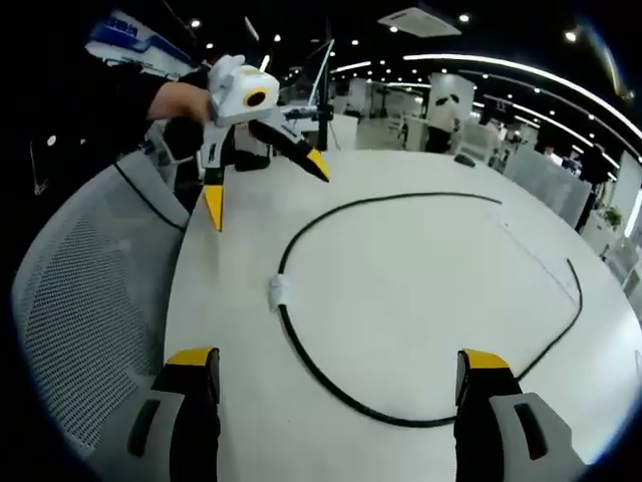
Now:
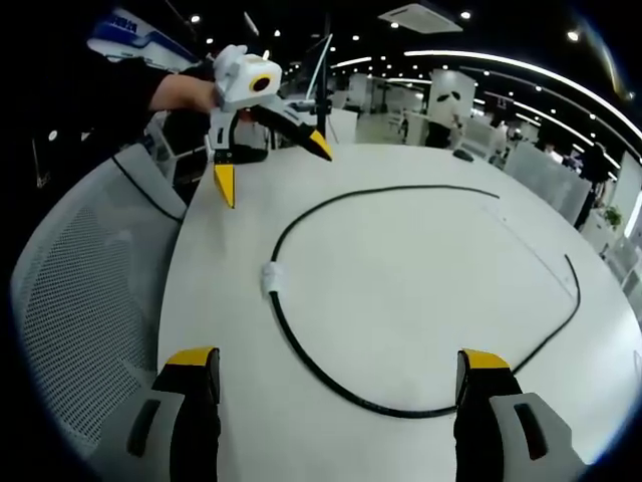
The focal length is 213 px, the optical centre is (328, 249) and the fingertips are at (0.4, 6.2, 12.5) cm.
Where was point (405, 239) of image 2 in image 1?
[410, 248]
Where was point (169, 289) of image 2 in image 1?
[173, 301]
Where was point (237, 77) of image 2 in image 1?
[231, 90]
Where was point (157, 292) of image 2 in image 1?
[161, 303]
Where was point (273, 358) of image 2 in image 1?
[281, 369]
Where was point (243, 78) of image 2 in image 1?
[237, 92]
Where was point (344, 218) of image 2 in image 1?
[349, 227]
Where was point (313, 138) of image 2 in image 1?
[310, 156]
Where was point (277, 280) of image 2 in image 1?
[284, 292]
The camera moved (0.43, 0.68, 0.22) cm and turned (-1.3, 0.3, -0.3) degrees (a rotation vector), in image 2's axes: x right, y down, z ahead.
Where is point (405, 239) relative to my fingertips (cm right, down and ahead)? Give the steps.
In image 1: (410, 248)
Lens distortion: small
With the camera's turn undone = (410, 248) rotated by (1.3, -0.3, 0.3) degrees = (409, 244)
Shift in y = 244 − 239 = 5 px, too small to triangulate
Depth ≈ 26.9 cm
Right of the camera ≈ 10.2 cm
Down from the camera ≈ -1.3 cm
Offset = (right, down, depth) − fingertips = (10.2, -1.3, 26.9) − (0.4, 6.2, 12.5) = (9.8, -7.5, 14.4) cm
Between the fingers? no
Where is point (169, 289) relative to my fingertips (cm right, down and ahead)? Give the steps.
In image 1: (173, 301)
Lens distortion: too large to triangulate
Depth ≈ 18.7 cm
Right of the camera ≈ -18.1 cm
Down from the camera ≈ 4.6 cm
Offset = (right, down, depth) − fingertips = (-18.1, 4.6, 18.7) − (0.4, 6.2, 12.5) = (-18.5, -1.6, 6.2) cm
Between the fingers? no
